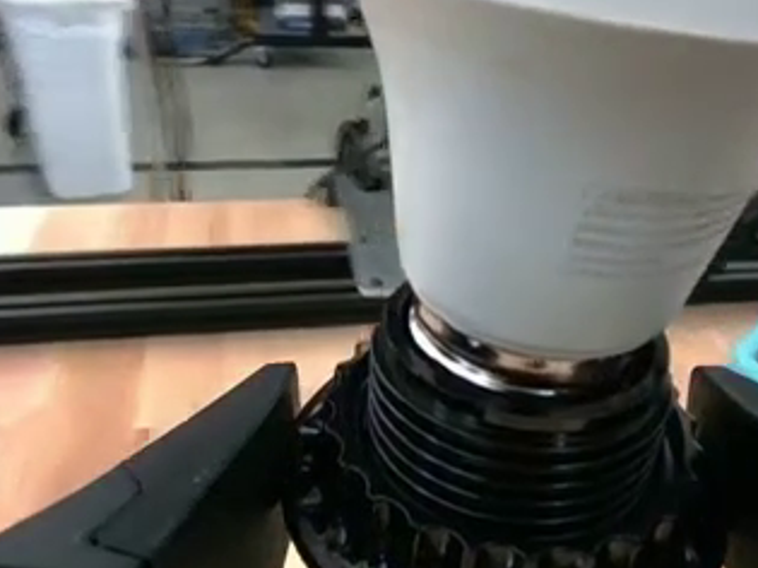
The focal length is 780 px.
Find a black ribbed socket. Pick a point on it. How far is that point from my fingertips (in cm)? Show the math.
Where the fingertips would meet: pixel (497, 400), depth ≈ 11.0 cm
Black ribbed socket: pixel (492, 477), depth ≈ 8.3 cm
Ahead = object depth - fingertip depth = 8.3 - 11.0 = -2.7 cm
Right of the fingertips ≈ -0.3 cm
Down from the fingertips ≈ 0.4 cm
Straight-line distance = √(ahead² + right² + down²) = √((-2.7)² + (-0.3)² + 0.4²) = 2.7 cm
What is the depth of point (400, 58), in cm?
6.2
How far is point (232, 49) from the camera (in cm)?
350.2
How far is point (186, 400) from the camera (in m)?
0.42
